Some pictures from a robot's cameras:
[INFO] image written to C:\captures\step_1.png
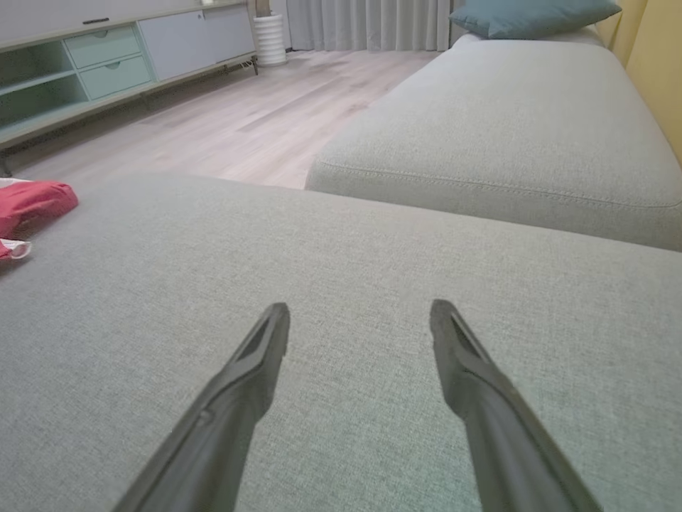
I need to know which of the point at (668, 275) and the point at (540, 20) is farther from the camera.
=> The point at (540, 20).
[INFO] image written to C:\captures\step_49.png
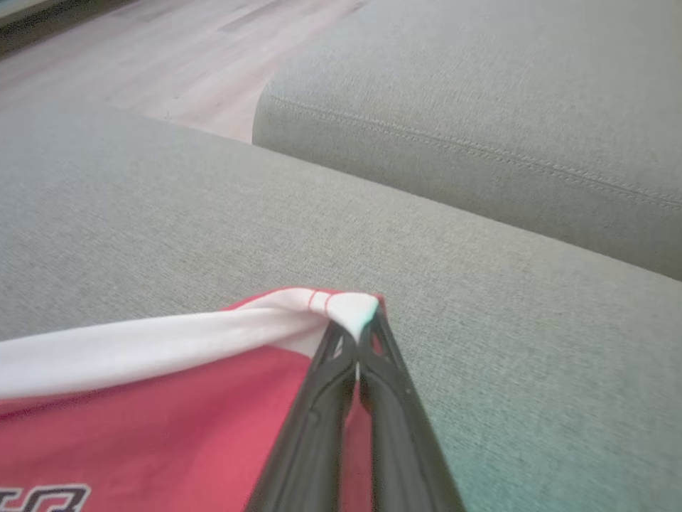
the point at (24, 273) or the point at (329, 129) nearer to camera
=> The point at (24, 273).
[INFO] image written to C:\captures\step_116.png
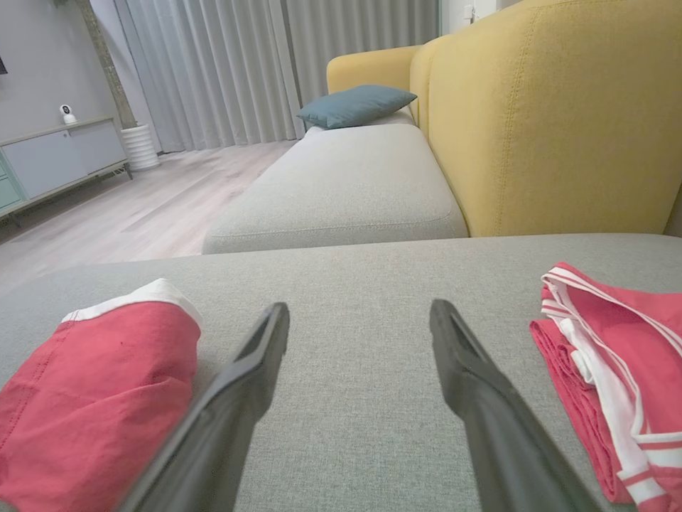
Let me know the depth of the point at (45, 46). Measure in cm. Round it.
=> 271 centimetres.
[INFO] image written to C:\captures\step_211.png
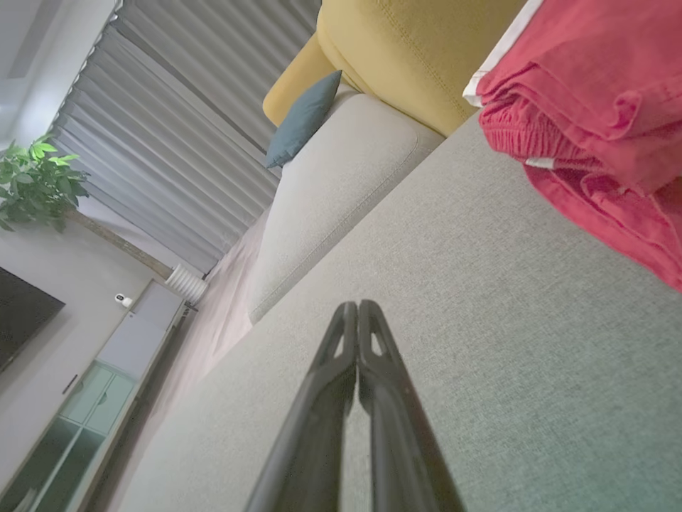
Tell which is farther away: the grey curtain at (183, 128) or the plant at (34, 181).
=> The grey curtain.
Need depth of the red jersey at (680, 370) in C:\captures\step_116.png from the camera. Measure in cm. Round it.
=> 21 centimetres.
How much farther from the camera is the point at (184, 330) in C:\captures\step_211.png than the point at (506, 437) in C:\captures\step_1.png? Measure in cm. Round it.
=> 318 centimetres.
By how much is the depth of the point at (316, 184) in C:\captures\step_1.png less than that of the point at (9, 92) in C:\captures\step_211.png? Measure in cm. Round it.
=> 256 centimetres.
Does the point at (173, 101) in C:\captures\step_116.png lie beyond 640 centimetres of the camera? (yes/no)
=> No.
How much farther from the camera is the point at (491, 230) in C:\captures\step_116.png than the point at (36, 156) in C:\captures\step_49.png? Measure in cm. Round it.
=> 30 centimetres.
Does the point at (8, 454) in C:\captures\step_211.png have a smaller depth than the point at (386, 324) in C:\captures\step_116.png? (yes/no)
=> No.
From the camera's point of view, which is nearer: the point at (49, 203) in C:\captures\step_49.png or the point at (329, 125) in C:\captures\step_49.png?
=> The point at (49, 203) in C:\captures\step_49.png.
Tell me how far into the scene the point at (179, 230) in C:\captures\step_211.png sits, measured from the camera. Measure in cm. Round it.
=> 416 centimetres.
